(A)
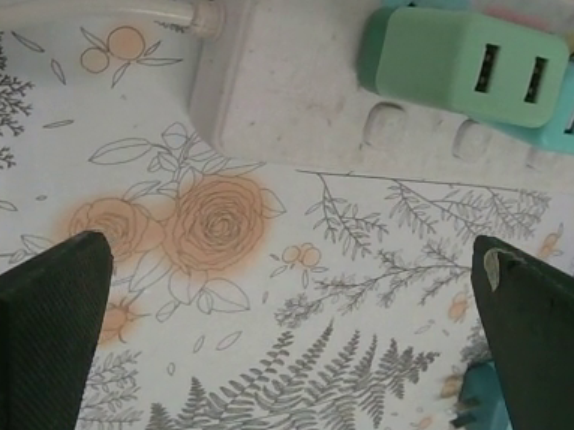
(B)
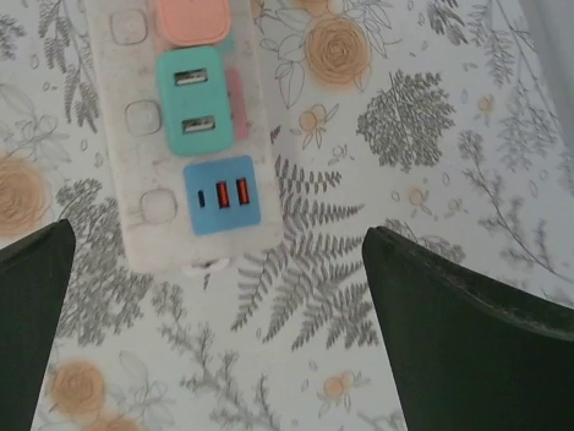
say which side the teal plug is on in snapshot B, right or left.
left
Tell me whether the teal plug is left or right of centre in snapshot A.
right
